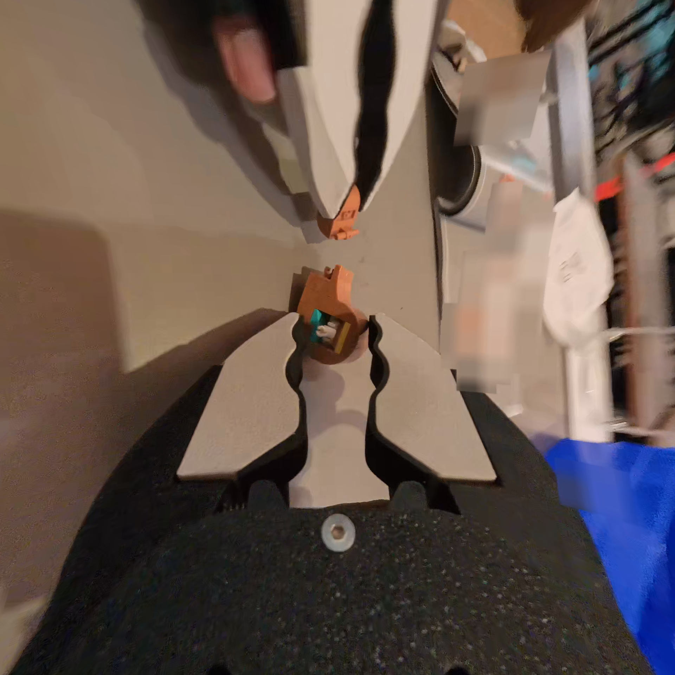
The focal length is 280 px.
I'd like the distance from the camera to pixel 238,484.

The camera is separated from pixel 238,484 by 6.2 cm.

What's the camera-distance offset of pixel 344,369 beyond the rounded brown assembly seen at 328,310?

Pixel 344,369 sits deeper in the scene than the rounded brown assembly seen at 328,310, by 3.5 cm.

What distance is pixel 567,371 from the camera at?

The range from the camera to pixel 567,371 is 38.5 cm.

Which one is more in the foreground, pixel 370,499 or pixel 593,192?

Of pixel 370,499 and pixel 593,192, the lower depth value goes to pixel 370,499.

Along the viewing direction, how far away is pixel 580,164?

Pixel 580,164 sits 44.7 cm from the camera.

